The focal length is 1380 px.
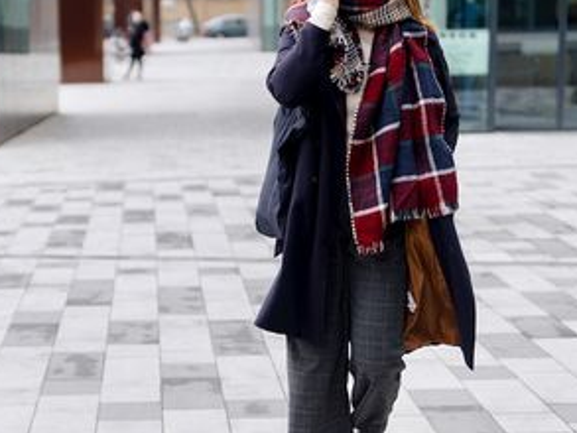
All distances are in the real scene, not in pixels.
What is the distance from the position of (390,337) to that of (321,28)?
885 millimetres

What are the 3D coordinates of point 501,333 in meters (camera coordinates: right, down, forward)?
(1.01, 0.56, 6.68)

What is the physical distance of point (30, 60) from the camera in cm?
1809

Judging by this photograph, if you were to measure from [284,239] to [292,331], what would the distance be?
26 cm

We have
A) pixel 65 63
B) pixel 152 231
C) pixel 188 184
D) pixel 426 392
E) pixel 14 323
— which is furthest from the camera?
pixel 65 63

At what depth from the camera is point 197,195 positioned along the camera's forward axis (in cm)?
1133

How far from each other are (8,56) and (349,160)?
1300 cm

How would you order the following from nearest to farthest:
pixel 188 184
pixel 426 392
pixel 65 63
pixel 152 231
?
pixel 426 392, pixel 152 231, pixel 188 184, pixel 65 63

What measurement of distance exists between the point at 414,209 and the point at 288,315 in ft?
1.48

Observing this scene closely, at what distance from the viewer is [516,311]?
716 cm

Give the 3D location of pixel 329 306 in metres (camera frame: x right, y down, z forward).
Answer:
(0.11, 0.25, 3.90)

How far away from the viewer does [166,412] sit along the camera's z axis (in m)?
5.38

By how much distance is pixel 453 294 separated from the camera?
3.92m

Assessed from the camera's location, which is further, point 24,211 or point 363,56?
point 24,211

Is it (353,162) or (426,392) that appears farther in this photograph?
(426,392)

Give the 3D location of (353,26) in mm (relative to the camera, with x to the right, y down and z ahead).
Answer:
(181, -531, 3862)

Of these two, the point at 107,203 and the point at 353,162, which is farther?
the point at 107,203

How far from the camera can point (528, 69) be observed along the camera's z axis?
53.6 feet

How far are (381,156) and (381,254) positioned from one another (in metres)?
0.28

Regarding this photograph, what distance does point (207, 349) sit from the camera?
20.8ft

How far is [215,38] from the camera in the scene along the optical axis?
216 ft

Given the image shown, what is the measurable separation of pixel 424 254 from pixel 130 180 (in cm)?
863

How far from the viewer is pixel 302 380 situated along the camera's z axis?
3940 mm
